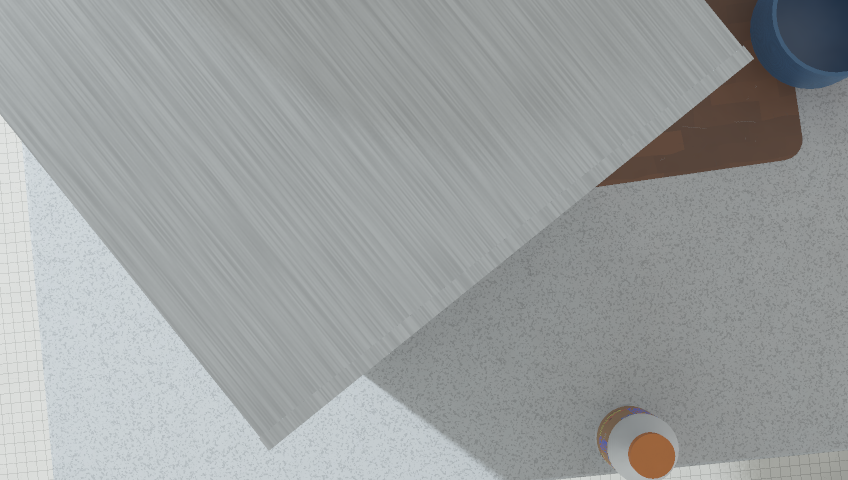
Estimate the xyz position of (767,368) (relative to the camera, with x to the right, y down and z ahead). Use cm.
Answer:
(25.9, 9.7, 127.0)

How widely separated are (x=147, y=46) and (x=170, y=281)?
0.086 metres

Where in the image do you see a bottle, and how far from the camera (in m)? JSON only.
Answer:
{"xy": [636, 443], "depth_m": 1.127}

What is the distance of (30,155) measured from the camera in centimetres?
127.1

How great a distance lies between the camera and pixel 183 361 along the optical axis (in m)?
1.268

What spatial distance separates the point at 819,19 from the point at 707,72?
0.690m

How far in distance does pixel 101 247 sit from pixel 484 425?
1.043 ft

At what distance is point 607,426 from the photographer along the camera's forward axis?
47.74 inches

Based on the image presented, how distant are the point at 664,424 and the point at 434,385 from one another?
0.189 meters

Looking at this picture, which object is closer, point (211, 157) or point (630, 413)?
point (211, 157)

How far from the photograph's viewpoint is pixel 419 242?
24.25 inches

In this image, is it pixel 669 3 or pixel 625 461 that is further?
pixel 625 461

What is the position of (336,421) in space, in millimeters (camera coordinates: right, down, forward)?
(-66, 136, 1268)

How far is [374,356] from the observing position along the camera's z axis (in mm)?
614

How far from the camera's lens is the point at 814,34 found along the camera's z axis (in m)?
1.271

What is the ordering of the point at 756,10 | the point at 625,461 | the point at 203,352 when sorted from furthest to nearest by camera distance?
the point at 756,10
the point at 625,461
the point at 203,352

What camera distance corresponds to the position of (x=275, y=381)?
61.4cm

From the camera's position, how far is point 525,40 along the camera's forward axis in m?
0.618
